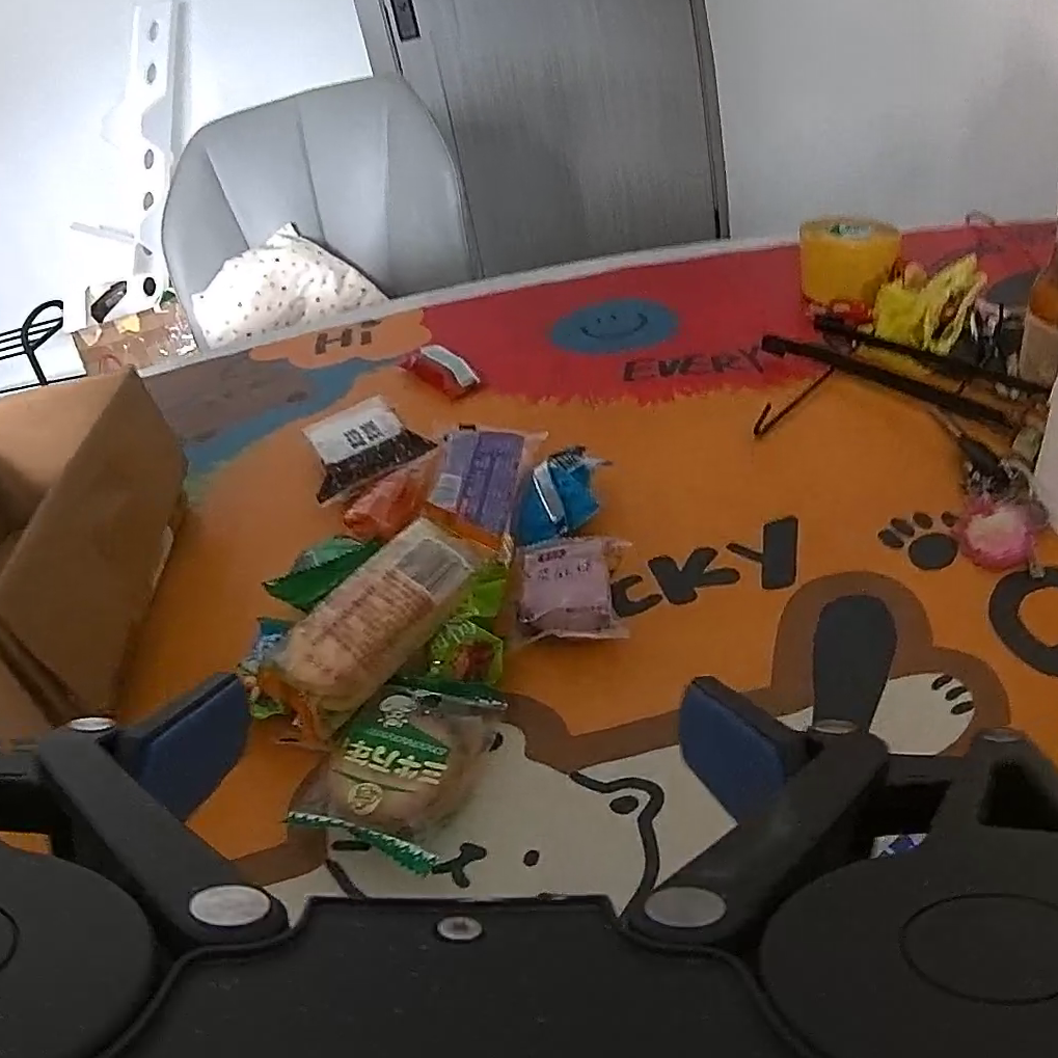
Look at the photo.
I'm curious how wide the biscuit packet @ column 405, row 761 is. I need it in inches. ~2.0in
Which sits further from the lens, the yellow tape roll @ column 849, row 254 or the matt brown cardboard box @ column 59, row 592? The yellow tape roll
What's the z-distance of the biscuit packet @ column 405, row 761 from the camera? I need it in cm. ~26.2cm
